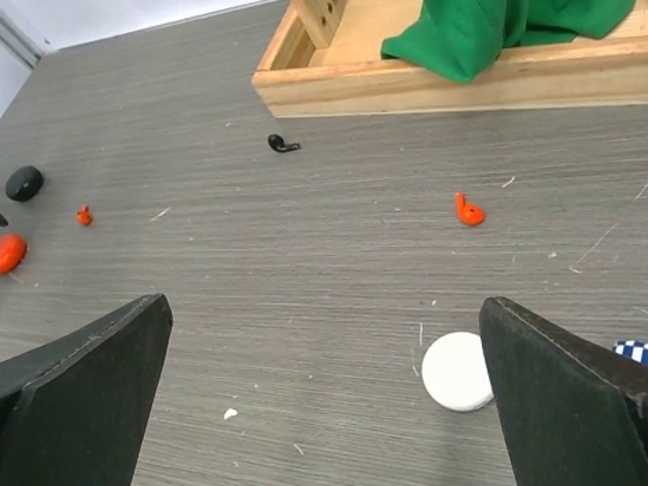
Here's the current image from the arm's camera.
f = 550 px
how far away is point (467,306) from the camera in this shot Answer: 371 mm
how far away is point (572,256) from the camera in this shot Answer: 360 mm
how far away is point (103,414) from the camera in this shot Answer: 110 mm
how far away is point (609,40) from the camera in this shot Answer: 377 mm
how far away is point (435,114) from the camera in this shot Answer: 476 mm
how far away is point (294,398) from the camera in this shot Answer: 389 mm
